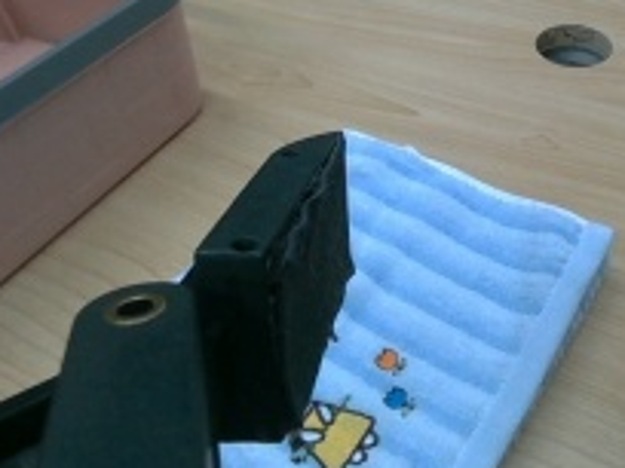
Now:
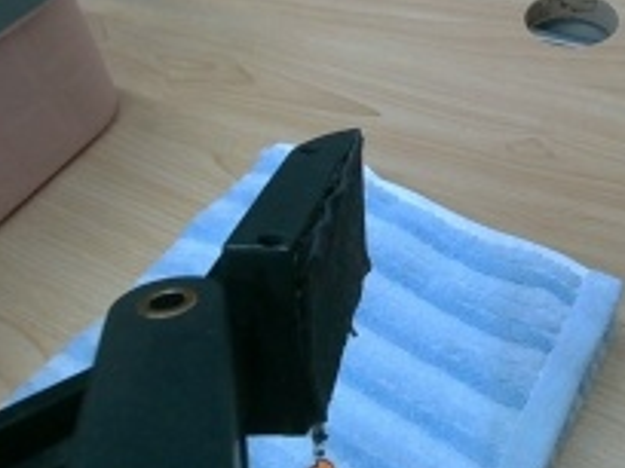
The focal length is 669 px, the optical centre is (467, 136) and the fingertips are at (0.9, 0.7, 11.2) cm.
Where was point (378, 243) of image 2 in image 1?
[425, 202]
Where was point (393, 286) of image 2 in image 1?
[437, 233]
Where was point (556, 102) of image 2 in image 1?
[561, 109]
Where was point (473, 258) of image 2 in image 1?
[499, 216]
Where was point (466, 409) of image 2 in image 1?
[495, 318]
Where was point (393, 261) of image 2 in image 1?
[436, 215]
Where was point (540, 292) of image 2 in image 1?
[552, 236]
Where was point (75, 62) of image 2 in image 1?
[177, 64]
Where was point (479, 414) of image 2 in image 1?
[505, 320]
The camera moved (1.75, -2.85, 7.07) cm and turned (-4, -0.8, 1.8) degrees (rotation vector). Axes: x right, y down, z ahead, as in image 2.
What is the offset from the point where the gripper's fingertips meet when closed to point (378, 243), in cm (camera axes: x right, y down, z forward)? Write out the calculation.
In image 1: (425, 202)
Lens distortion: small
Without the rotation = (425, 202) rotated by (4, 0.8, -1.8) degrees = (436, 156)
Shift in y = 156 - 243 = -87 px
Pixels from centre = 156 - 136 = 20 px
Depth = (focal length * move down - pixels from centre * move ahead) / shift = (669 * (-2.85) - 20 * 7.07) / (-87) = (-1906.65 - 141.4) / (-87) = -2048.05 / (-87) = 23.5 cm
Right of the camera = (x - centre x) * depth / focal length = (378 - 467) * 23.5 / 669 = -3.1 cm
Down from the camera = (y - centre y) * depth / focal length = (243 - 136) * 23.5 / 669 = 3.8 cm
From the fingertips = (right, down, depth) - fingertips = (-3.1, 3.8, 23.5) - (0.9, 0.7, 11.2) = (-4.0, 3.1, 12.3) cm
Is that point where the fingertips would close? no
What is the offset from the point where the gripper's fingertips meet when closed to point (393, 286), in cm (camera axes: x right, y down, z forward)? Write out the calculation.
In image 1: (437, 233)
Lens distortion: small
Without the rotation = (437, 233) rotated by (4, 0.8, -1.8) degrees = (449, 186)
Shift in y = 186 - 286 = -100 px
Pixels from centre = 186 - 136 = 50 px
Depth = (focal length * move down - pixels from centre * move ahead) / shift = (669 * (-2.85) - 50 * 7.07) / (-100) = (-1906.65 - 353.5) / (-100) = -2260.15 / (-100) = 22.6 cm
Right of the camera = (x - centre x) * depth / focal length = (393 - 467) * 22.6 / 669 = -2.5 cm
Down from the camera = (y - centre y) * depth / focal length = (286 - 136) * 22.6 / 669 = 5.1 cm
From the fingertips = (right, down, depth) - fingertips = (-2.5, 5.1, 22.6) - (0.9, 0.7, 11.2) = (-3.4, 4.4, 11.4) cm
Is that point where the fingertips would close? no
